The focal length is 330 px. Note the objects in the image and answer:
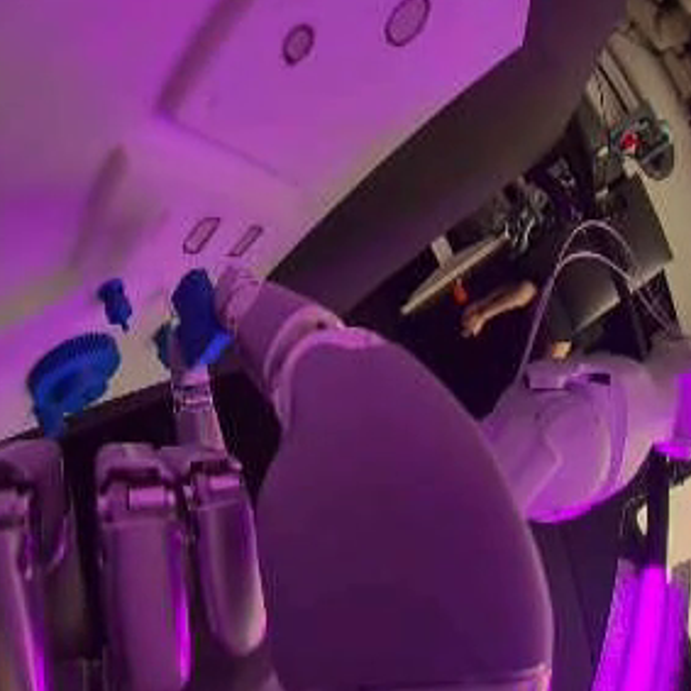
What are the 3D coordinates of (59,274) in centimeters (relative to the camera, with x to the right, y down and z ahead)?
(-11.6, -2.9, 10.3)

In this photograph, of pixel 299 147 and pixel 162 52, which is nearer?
pixel 162 52

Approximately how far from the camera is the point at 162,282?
16.3 cm

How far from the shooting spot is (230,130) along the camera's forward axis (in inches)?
4.35

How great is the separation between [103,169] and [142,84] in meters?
0.028

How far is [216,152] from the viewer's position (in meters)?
0.116

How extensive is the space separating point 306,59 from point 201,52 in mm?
39

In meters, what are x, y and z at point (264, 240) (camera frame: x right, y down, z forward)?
(-0.049, -0.054, 0.203)

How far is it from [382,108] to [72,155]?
0.143 metres

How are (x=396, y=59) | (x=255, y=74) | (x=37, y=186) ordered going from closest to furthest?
(x=37, y=186) < (x=255, y=74) < (x=396, y=59)

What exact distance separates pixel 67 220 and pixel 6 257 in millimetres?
25

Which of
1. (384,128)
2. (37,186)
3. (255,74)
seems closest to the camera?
(37,186)

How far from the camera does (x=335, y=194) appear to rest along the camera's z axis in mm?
219

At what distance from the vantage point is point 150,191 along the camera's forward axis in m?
0.106

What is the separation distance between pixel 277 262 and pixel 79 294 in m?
0.156

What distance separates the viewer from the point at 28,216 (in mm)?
72

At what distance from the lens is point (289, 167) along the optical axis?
0.513 ft

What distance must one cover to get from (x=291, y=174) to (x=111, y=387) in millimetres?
200

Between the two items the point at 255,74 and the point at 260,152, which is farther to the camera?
the point at 260,152

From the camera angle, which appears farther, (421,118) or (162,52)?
(421,118)

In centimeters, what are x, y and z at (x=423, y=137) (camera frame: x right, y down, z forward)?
(5.9, -11.9, 22.3)

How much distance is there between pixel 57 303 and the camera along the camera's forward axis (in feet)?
0.371

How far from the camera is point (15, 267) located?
0.079m
